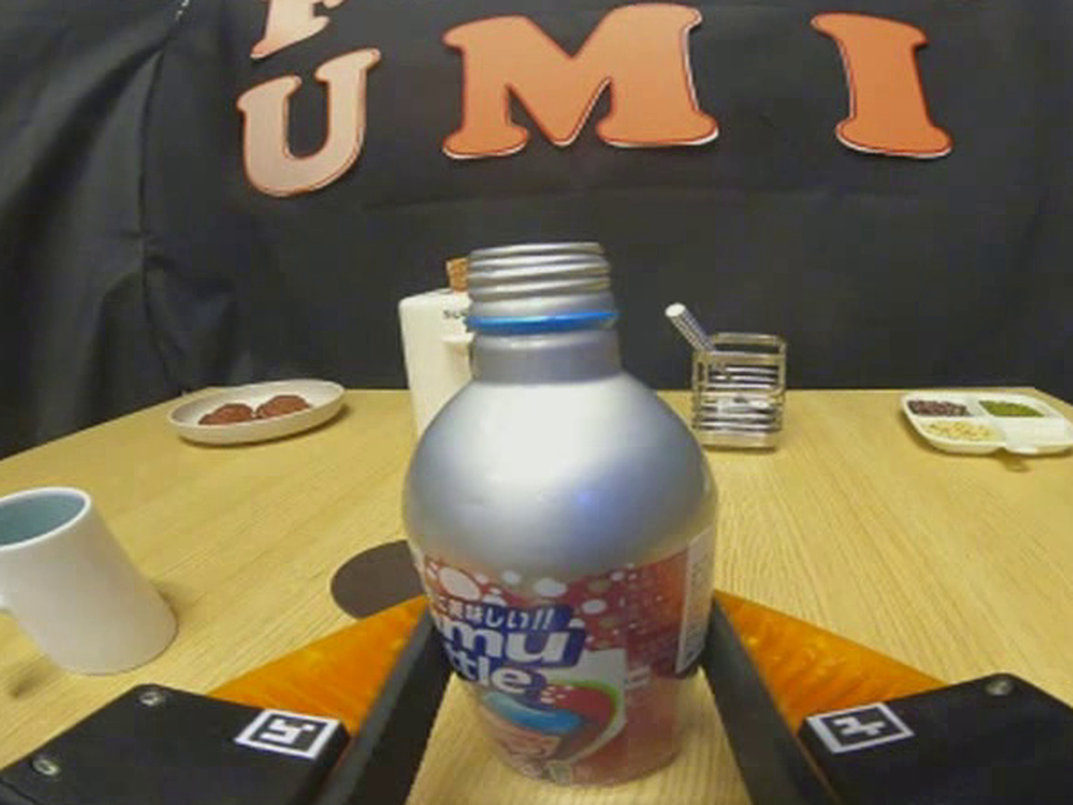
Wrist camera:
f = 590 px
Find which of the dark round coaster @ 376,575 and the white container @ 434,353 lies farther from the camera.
Looking at the dark round coaster @ 376,575 and the white container @ 434,353, the one further back is the white container.

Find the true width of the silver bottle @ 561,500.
A grasp on the silver bottle @ 561,500 requires a jaw opening of about 6.2 centimeters.

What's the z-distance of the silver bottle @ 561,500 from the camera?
From where the picture was taken, the silver bottle @ 561,500 is about 10.2 centimeters away.

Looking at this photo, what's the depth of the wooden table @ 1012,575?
The depth of the wooden table @ 1012,575 is 23.6 centimeters.

